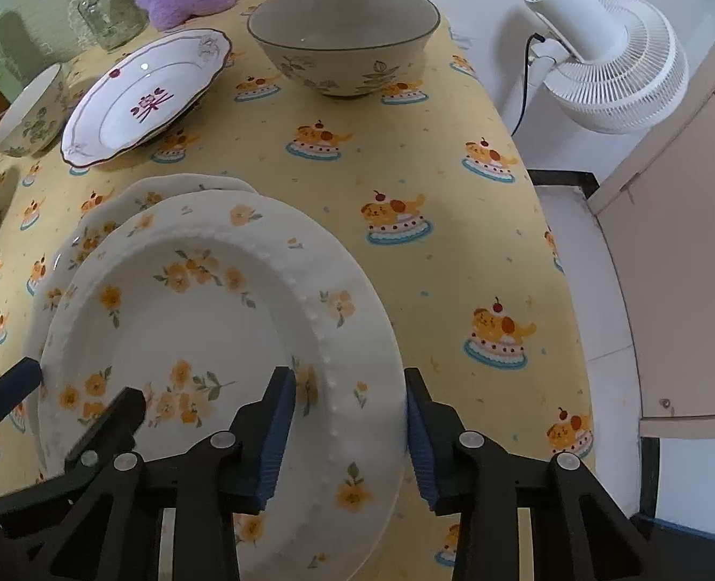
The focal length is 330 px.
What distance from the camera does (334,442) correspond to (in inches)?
3.98

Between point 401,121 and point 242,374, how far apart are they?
0.622 feet

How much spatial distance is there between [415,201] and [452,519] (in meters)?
0.180

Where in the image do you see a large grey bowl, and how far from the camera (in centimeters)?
(342,38), 20.3 centimeters

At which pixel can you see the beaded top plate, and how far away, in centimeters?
[197,323], 14.4 centimeters

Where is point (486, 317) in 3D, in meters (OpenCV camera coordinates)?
(0.070, 0.015, 0.168)

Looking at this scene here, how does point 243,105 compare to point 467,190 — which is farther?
point 243,105

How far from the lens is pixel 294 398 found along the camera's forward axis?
4.47 inches

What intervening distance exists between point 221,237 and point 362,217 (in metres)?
0.084

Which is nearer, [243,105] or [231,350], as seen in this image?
[231,350]

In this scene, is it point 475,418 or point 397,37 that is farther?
point 397,37

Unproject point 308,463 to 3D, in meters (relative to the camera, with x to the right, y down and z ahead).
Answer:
(-0.017, 0.062, 0.107)

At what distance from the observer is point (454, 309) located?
170 millimetres

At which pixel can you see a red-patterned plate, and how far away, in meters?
[144,97], 0.225 meters

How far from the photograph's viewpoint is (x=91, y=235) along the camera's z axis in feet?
0.511

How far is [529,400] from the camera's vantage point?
15.4cm

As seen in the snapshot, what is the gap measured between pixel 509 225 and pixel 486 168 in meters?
0.043

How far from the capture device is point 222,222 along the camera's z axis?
0.134m

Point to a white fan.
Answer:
(610, 54)

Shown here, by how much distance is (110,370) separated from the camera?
0.455 ft

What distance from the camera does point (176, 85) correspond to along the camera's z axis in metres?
0.226
